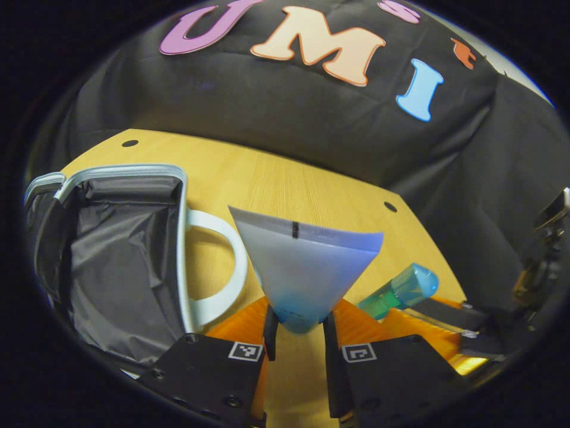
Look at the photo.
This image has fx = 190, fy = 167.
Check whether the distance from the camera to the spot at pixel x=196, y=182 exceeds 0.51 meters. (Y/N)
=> N
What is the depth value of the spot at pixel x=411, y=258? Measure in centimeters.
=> approximately 35.7 centimeters
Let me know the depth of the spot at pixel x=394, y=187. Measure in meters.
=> approximately 0.663 meters
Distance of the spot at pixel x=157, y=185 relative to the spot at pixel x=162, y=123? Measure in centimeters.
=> approximately 43.0 centimeters
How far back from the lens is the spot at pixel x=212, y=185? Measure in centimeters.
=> approximately 35.2 centimeters
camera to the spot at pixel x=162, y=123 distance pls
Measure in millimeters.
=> approximately 458 millimeters
